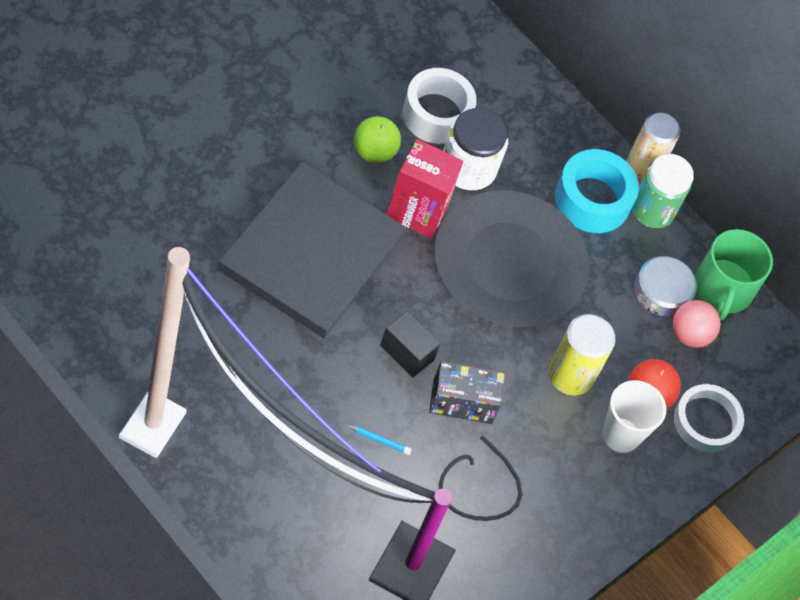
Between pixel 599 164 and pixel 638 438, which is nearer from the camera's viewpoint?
pixel 638 438

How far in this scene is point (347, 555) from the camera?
280.4 centimetres

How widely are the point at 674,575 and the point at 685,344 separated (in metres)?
0.97

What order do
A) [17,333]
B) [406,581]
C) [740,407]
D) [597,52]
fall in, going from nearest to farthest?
[17,333], [406,581], [740,407], [597,52]

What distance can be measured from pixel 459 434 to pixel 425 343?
13.2cm

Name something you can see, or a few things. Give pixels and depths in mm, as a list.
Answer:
- can [664,285]: 3051 mm

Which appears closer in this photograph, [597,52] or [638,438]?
[638,438]

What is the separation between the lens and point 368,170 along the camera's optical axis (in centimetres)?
310.3

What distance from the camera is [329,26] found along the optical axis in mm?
3218

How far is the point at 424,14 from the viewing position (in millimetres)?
3259

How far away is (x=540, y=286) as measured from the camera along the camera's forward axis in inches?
120.14

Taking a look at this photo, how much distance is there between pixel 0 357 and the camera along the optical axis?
2528 millimetres

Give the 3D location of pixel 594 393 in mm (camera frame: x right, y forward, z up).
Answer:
(271, 2985, -130)

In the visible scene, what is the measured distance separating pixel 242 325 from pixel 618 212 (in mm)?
572

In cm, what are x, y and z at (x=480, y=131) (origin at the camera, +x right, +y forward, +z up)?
(11.5, 304.9, 24.0)

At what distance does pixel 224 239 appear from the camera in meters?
3.01

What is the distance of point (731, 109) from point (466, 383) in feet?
2.36

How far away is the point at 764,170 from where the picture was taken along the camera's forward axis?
3.32 metres
